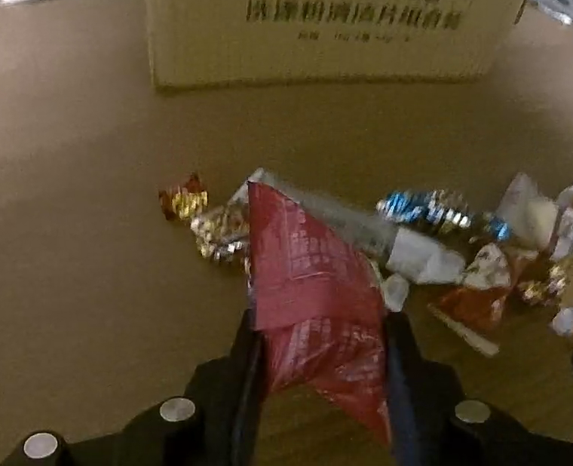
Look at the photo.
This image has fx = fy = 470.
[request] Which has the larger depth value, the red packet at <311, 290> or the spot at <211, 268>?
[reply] The spot at <211, 268>.
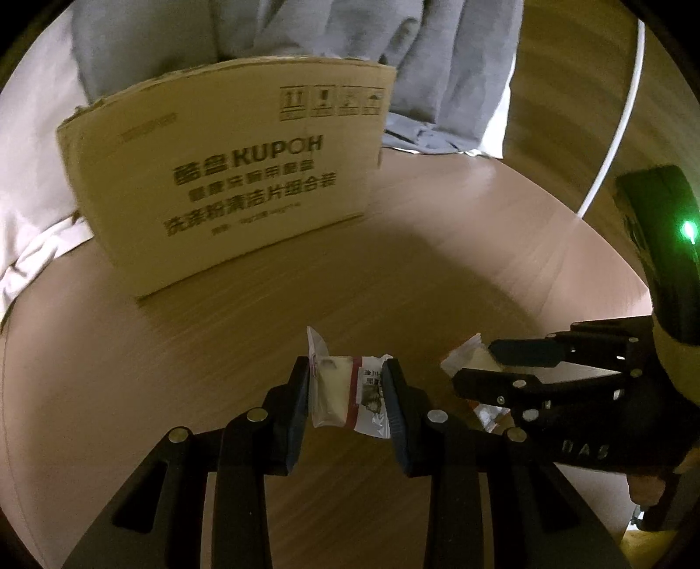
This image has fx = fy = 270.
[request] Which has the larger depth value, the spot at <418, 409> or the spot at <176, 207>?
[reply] The spot at <176, 207>.
